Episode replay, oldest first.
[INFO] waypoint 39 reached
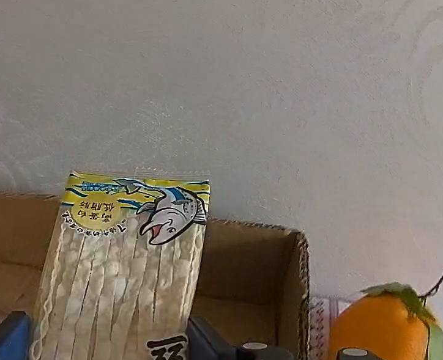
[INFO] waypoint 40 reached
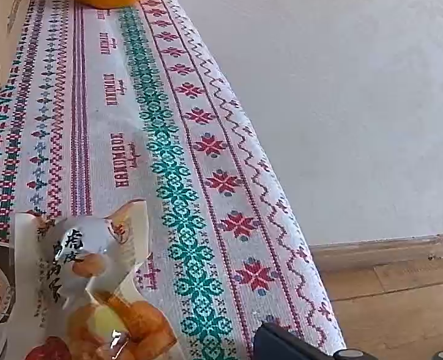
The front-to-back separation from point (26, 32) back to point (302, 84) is 28.8 cm.
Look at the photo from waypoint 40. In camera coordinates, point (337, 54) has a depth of 59.4 cm.
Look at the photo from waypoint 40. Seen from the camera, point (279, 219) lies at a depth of 20.5 cm.
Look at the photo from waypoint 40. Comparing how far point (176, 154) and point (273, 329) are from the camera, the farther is point (176, 154).
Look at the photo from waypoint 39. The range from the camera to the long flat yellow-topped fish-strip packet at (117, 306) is 13.2 cm.
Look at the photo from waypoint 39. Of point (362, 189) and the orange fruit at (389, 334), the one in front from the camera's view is the orange fruit at (389, 334).
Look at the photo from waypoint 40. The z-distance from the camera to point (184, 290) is 16.5 cm.
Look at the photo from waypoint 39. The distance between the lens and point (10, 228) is 31.6 cm.
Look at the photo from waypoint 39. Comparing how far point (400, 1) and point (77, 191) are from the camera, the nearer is point (77, 191).
